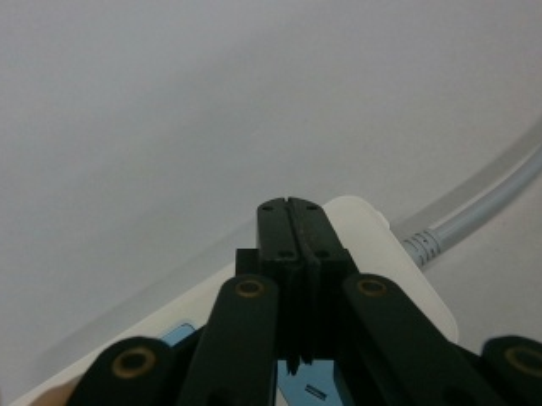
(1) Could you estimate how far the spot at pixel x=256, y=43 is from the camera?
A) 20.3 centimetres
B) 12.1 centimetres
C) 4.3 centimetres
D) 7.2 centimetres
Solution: A) 20.3 centimetres
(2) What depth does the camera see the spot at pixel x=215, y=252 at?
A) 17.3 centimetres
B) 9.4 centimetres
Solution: A) 17.3 centimetres
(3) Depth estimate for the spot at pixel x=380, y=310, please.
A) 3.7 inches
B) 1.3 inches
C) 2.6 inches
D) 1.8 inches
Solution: C) 2.6 inches
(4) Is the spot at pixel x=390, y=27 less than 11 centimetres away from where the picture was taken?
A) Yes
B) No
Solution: B) No
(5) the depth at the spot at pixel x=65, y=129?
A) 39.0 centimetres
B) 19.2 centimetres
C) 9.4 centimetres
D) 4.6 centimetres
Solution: B) 19.2 centimetres
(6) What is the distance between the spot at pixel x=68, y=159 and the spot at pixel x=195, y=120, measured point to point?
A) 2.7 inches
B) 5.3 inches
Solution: A) 2.7 inches
